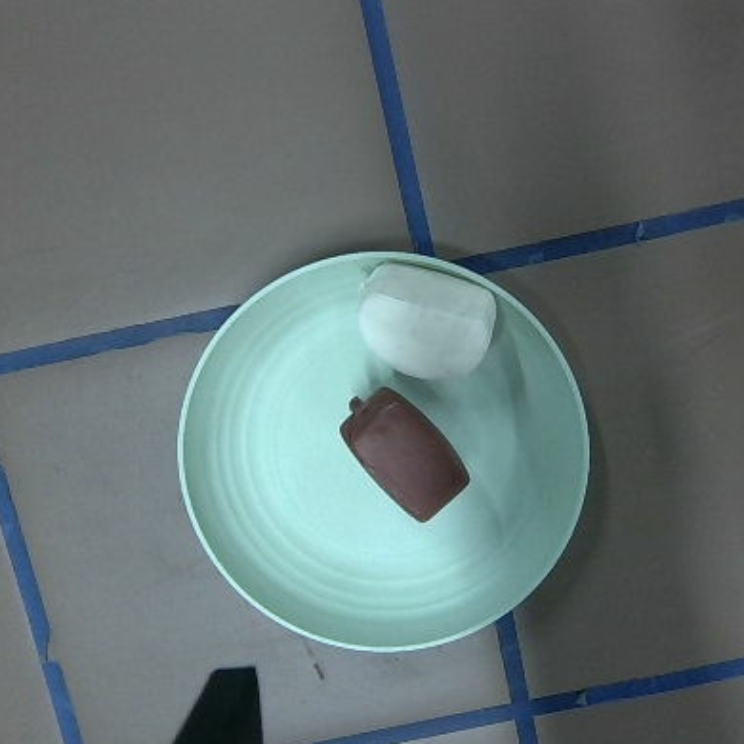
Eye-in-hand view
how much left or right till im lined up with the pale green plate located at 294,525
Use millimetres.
98 millimetres left.
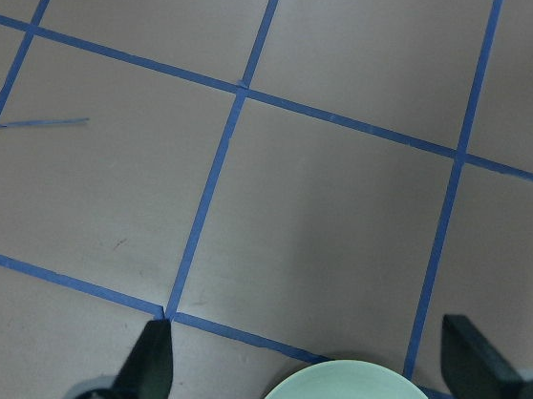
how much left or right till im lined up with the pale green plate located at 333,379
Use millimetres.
47 millimetres right.
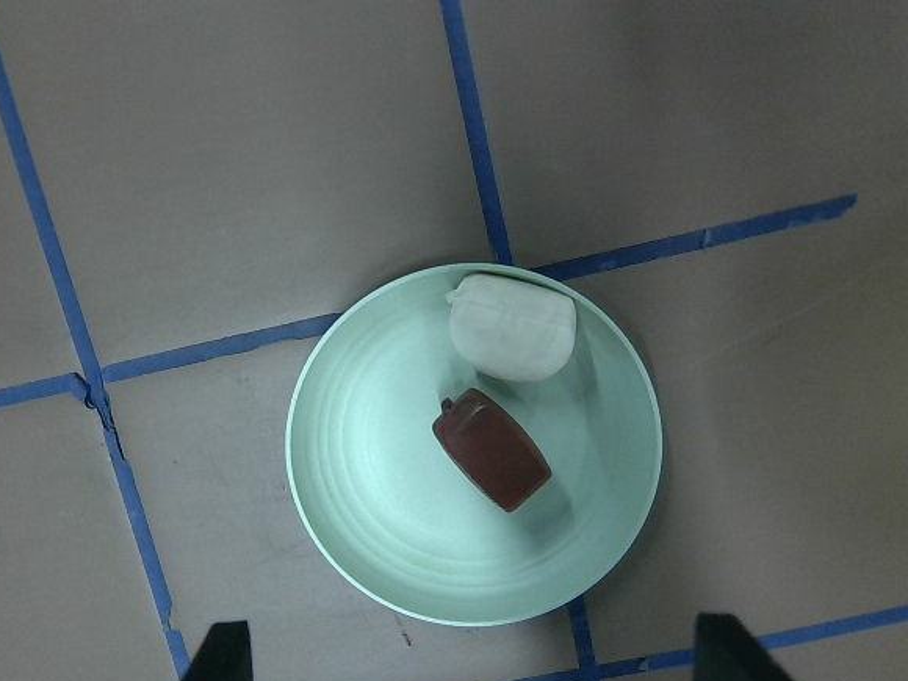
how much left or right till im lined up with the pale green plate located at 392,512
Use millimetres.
25 millimetres left.
